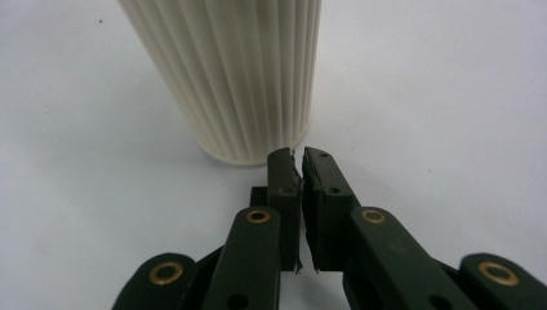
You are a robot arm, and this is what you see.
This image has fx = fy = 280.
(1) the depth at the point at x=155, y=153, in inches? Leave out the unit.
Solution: 5.0
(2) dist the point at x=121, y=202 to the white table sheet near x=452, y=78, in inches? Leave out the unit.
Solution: 6.5
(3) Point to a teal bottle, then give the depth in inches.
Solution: Teal bottle not visible
